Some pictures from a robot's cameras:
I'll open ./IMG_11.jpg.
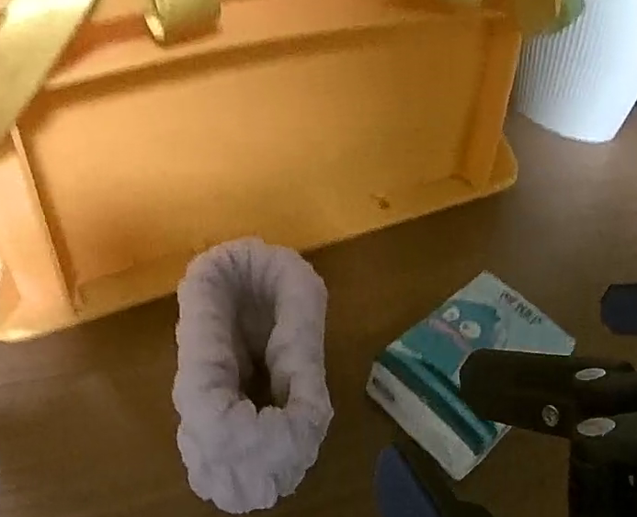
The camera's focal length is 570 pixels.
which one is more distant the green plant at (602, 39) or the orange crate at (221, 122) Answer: the green plant
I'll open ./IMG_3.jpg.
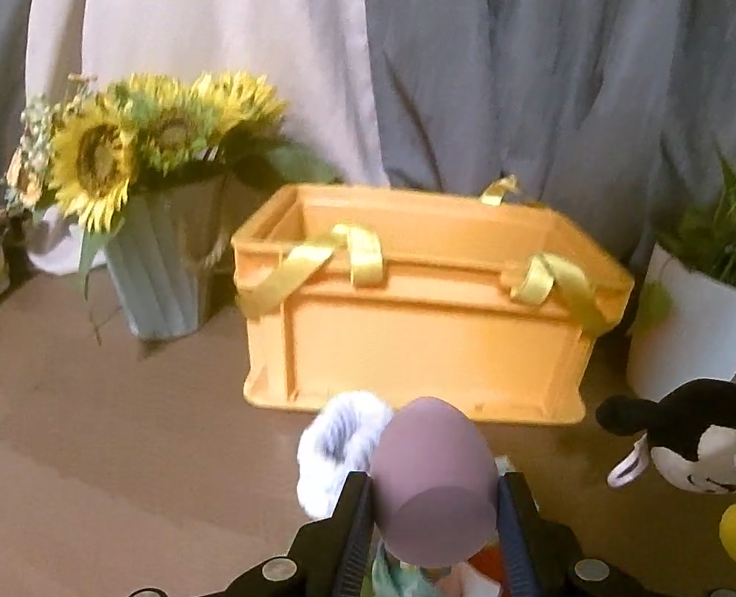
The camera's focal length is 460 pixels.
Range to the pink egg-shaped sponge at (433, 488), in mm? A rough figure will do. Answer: roughly 107 millimetres
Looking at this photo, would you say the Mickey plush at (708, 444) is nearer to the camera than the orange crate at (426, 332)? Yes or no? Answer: yes
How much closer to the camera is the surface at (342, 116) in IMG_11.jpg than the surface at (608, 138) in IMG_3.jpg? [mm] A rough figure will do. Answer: 158 millimetres
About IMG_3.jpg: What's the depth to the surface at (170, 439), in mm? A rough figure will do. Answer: roughly 320 millimetres
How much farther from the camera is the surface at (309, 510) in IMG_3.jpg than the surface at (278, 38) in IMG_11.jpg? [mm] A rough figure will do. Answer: 85 millimetres
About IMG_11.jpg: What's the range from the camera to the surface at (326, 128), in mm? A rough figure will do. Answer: roughly 227 millimetres
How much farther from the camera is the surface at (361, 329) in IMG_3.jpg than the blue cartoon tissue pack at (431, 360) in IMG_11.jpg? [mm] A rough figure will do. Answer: 133 millimetres
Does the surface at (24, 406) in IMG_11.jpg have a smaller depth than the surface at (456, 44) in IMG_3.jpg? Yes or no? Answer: yes
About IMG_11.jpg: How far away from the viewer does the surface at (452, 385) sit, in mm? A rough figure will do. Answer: roughly 186 millimetres
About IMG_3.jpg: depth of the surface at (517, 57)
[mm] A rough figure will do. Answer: roughly 401 millimetres
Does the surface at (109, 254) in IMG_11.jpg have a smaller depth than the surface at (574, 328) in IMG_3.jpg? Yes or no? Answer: yes
